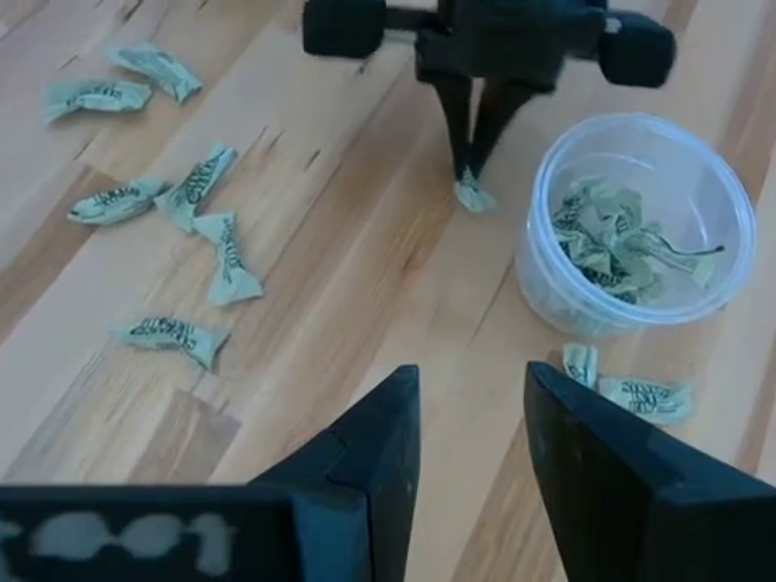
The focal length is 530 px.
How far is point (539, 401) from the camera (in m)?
0.094
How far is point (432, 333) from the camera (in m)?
0.300
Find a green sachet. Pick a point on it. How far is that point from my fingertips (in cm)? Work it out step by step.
Where the fingertips would meet: at (478, 388), depth ≈ 11.0 cm
Green sachet: at (235, 285), depth ≈ 28.5 cm
Forward = object depth − fingertip depth = 28.5 − 11.0 = 17.5 cm
Right of the fingertips ≈ -11.7 cm
Down from the fingertips ≈ -2.5 cm
Total distance = √(forward² + right² + down²) = √(17.5² + (-11.7)² + (-2.5)²) = 21.2 cm
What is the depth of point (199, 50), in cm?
34.2
